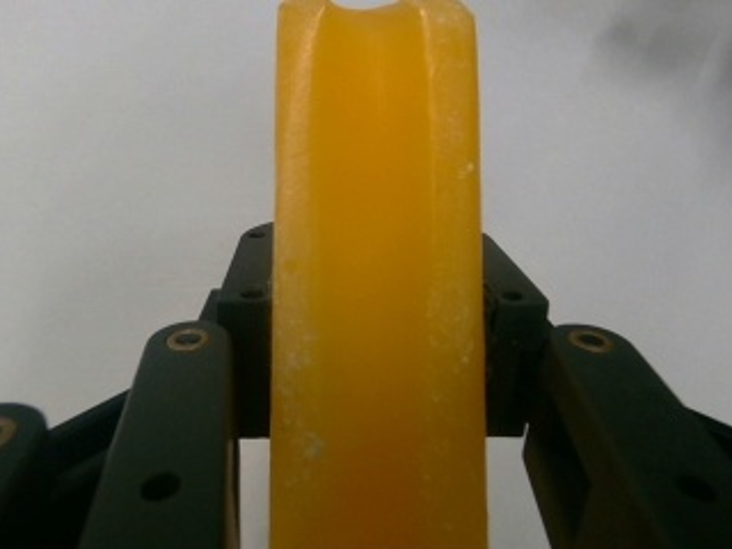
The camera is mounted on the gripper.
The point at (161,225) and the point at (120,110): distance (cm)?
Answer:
That's roughly 5.3 centimetres.
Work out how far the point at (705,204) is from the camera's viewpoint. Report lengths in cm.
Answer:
The point at (705,204) sits about 21.5 centimetres away.
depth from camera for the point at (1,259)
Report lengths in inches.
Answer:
That's 6.8 inches.
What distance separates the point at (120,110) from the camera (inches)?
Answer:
I'd say 7.6 inches.
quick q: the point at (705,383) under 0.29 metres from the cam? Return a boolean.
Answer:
true
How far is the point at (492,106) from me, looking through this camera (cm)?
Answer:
Approximately 21.3 centimetres.
